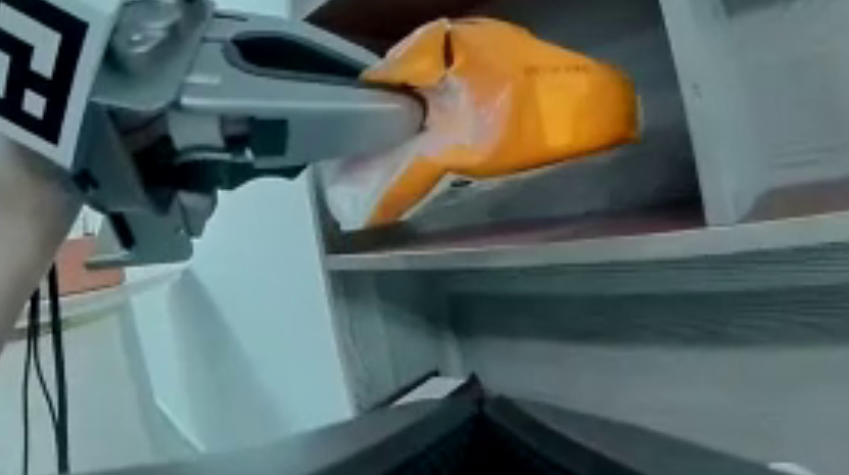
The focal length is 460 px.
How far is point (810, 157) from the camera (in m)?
0.260
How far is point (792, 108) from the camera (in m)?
0.264
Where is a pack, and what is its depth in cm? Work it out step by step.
Pixel: (501, 99)
Endpoints: (439, 18), (492, 175)
Size in the image = √((492 − 439)² + (175 − 18)²) = 166 px
Physical size ≈ 7.0 cm
Distance = focal length × physical size / size in the image = 460 × 7.0 / 166 = 19.4 cm
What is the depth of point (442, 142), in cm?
19.4
